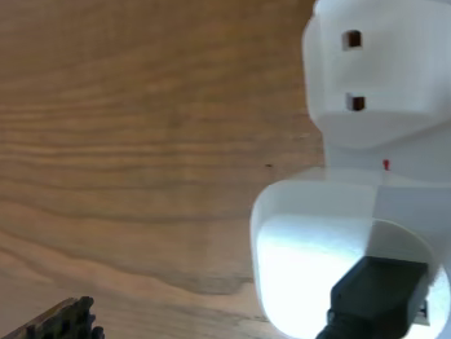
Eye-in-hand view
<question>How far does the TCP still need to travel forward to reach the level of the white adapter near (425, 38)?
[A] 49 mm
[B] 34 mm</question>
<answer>A</answer>
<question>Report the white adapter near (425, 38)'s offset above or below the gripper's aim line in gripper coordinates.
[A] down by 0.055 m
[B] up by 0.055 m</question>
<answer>B</answer>
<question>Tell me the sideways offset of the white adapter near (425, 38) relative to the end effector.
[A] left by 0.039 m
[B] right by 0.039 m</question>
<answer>B</answer>
